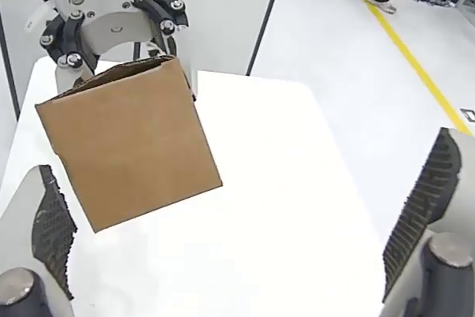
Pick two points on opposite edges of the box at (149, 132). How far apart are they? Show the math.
True span ≈ 8.1 cm
Edge pixels: (63, 164), (197, 115)
Span in pixels = sqrt((197 - 63)^2 + (164 - 115)^2) = 143 px
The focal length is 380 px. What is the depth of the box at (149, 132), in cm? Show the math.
Depth = focal length * true span / span in pixels = 380 * 8.1 / 143 = 21.5 cm
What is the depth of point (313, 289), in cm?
56.3
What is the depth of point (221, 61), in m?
1.203
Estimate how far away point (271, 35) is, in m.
2.267
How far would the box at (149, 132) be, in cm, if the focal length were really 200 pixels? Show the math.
Depth = focal length * true span / span in pixels = 200 * 8.1 / 143 = 11.3 cm
